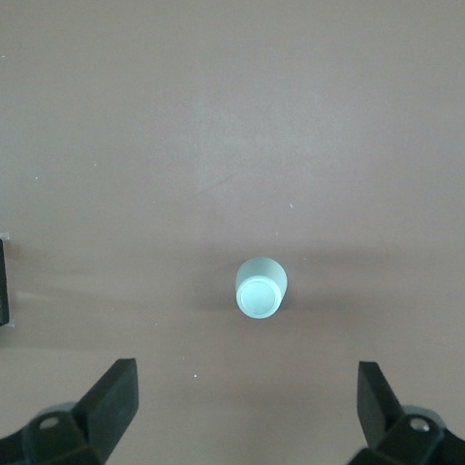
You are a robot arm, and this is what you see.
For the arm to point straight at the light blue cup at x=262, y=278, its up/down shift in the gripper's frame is 0.03 metres down.
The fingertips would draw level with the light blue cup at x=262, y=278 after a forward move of 0.30 metres.
